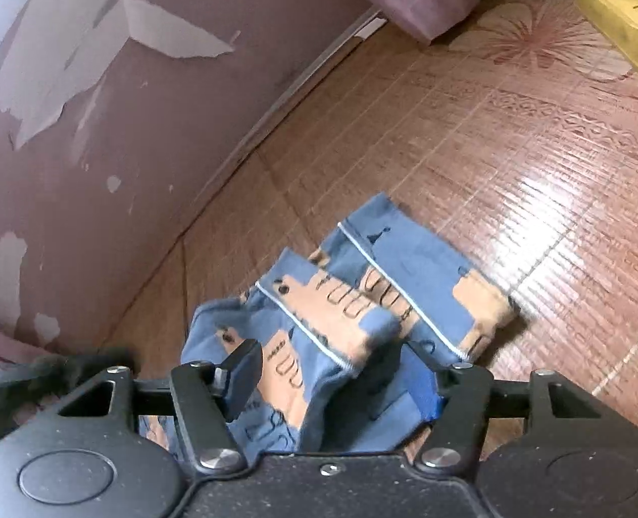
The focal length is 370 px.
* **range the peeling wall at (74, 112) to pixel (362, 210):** 49.3 centimeters
